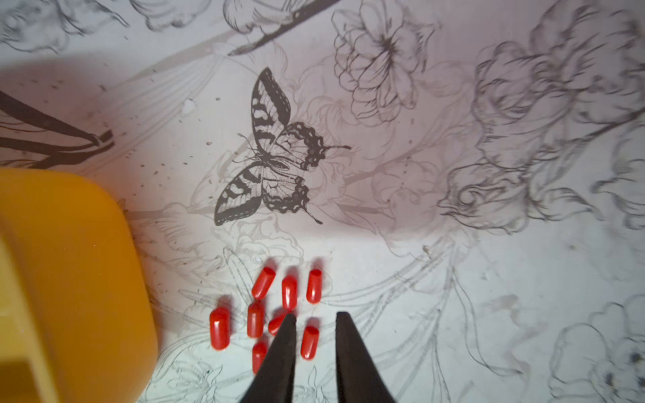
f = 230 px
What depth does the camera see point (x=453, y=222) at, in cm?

Seen from the camera, point (x=453, y=222) lies at a depth of 13.6 centimeters.

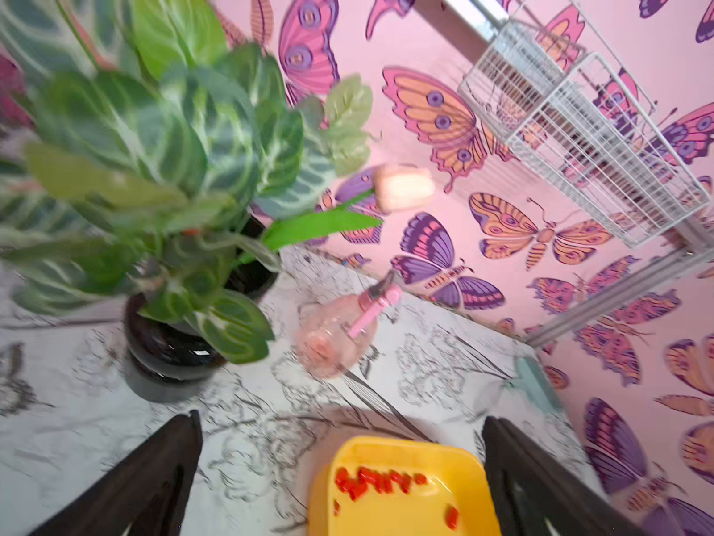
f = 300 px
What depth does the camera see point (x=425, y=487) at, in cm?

Seen from the camera, point (x=425, y=487) lies at a depth of 39.4 centimeters.

